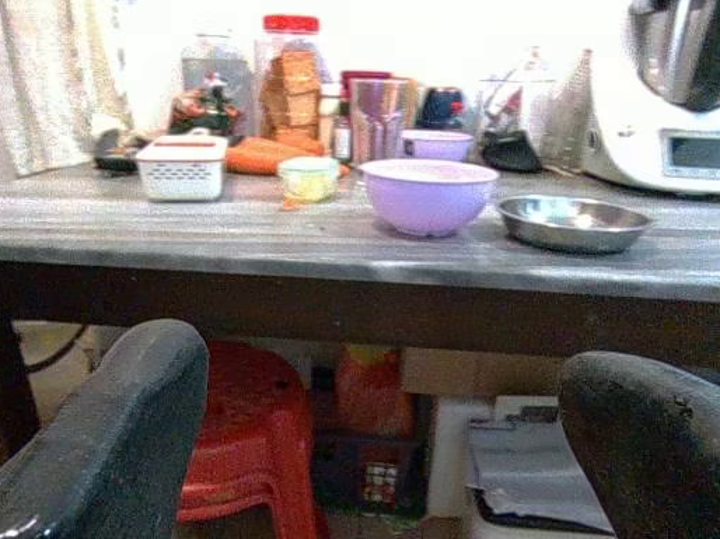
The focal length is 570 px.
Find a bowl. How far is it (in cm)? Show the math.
Position in the image: (423, 196)
Edges: (369, 197), (488, 197)
Size in the image = 488 - 369 = 119 px
True size ~ 11.8 cm
Distance from the camera = focal length * true size / size in the image = 570 * 11.8 / 119 = 56.5 cm
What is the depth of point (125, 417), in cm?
6.8
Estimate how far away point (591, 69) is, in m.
0.886
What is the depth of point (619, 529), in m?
0.086
